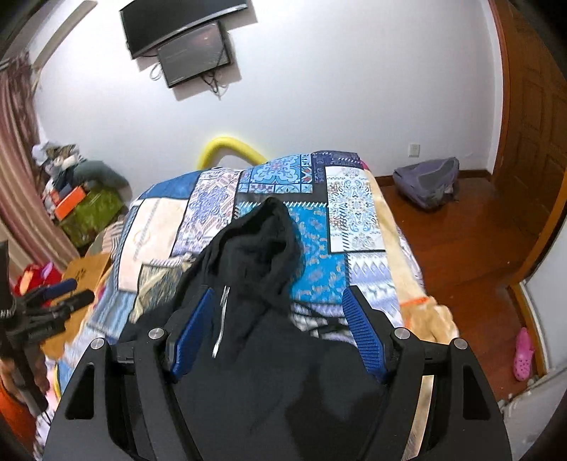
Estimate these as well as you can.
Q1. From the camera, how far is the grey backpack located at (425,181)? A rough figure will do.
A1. 103 centimeters.

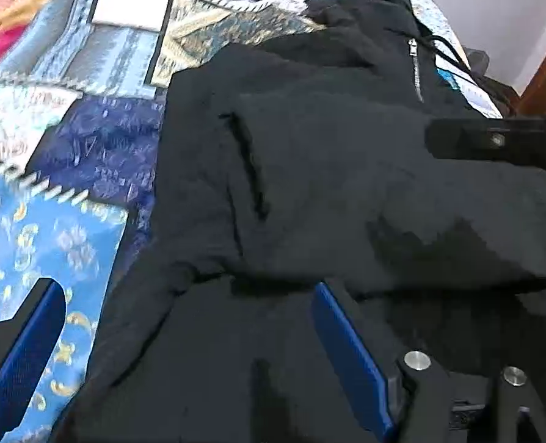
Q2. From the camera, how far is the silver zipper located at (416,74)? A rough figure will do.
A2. 39 centimeters.

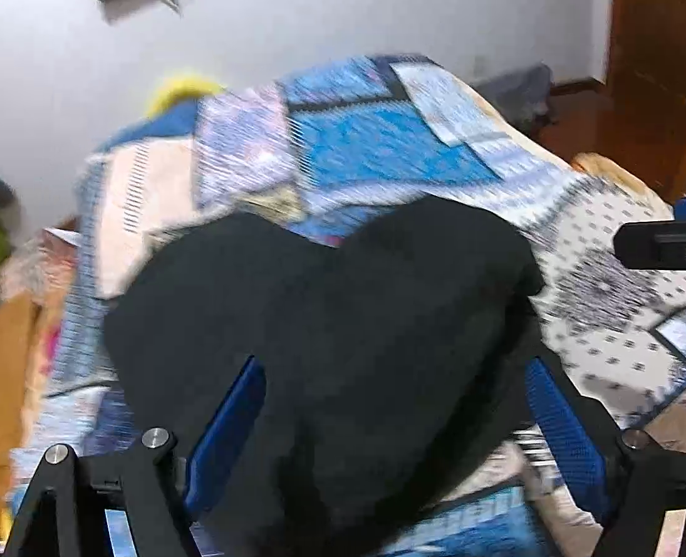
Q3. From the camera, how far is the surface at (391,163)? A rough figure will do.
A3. 54 centimeters.

